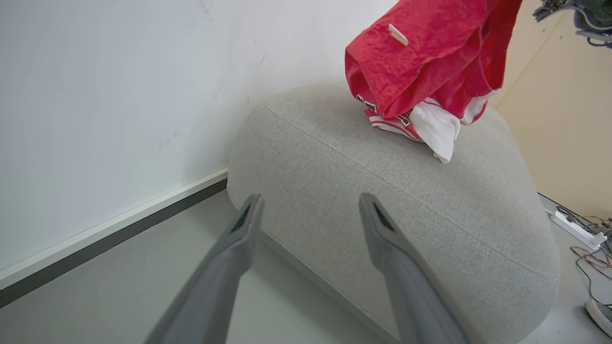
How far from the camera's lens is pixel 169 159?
47.5cm

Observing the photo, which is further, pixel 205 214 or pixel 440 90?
pixel 205 214

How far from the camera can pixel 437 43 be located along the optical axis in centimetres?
28.1

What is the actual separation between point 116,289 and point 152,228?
0.144 meters

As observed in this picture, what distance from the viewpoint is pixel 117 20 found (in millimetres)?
286

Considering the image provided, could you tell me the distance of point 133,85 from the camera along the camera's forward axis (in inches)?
13.60

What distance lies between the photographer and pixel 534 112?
49.38 inches

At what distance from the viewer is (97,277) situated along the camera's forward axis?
416 mm

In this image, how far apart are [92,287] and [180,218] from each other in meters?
0.209

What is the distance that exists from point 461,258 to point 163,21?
52.8 centimetres

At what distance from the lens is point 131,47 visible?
0.317 meters

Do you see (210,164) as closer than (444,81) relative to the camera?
No

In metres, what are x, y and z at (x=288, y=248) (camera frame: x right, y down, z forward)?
(-0.033, 0.130, 0.450)

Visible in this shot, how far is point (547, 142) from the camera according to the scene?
1267mm

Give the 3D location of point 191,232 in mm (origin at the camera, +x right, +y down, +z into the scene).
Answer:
(-270, 121, 547)

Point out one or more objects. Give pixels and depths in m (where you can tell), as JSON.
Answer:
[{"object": "clothing", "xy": [420, 71], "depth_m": 0.315}, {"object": "power strip", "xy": [576, 231]}, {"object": "seat", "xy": [430, 200], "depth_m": 0.315}]

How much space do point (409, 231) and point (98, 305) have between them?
524mm
